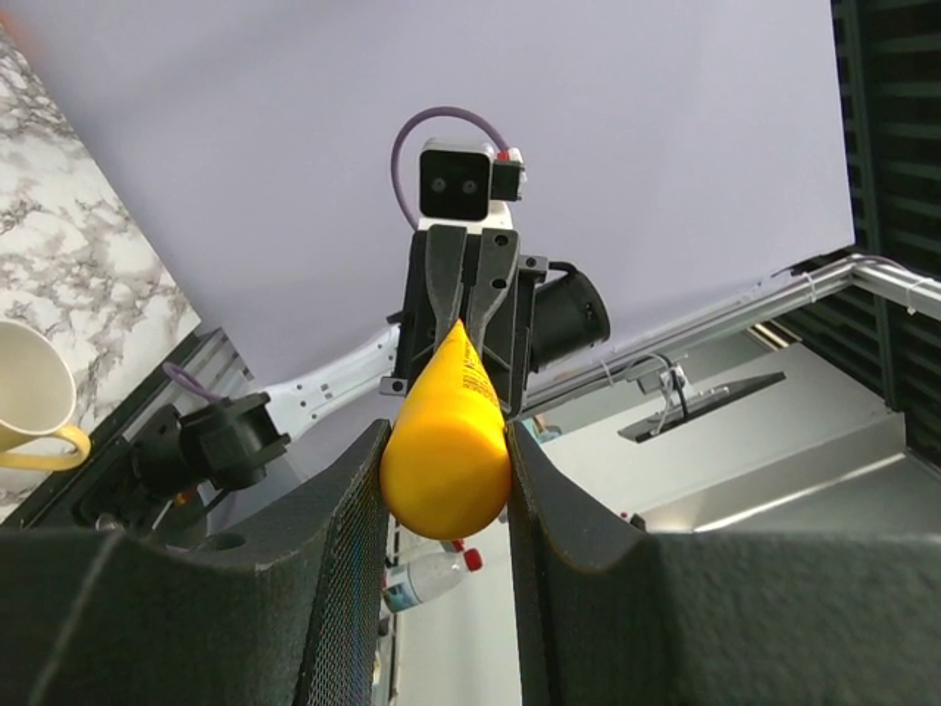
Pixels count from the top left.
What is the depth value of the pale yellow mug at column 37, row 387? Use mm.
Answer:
About 405 millimeters.
